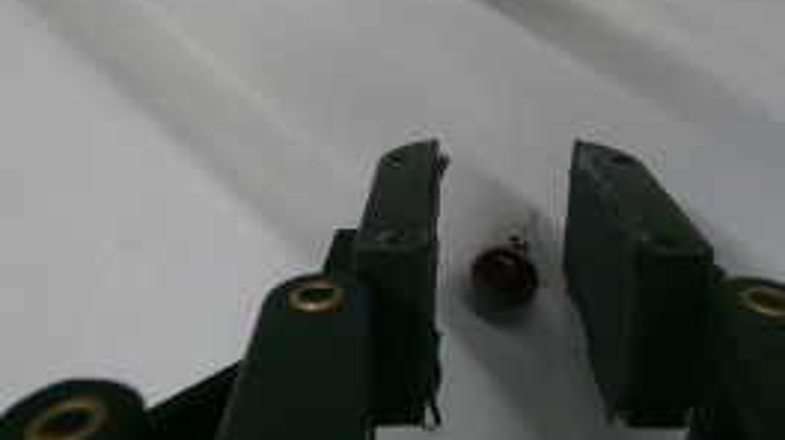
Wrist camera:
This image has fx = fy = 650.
**Question:** How wide is the small dark bead where the fingers would close on it? In inches, please. Leave out the unit.
**Answer:** 0.4

**Question:** From this vantage point, how far off is the small dark bead? In inches, please. Leave out the unit.
**Answer:** 4.4

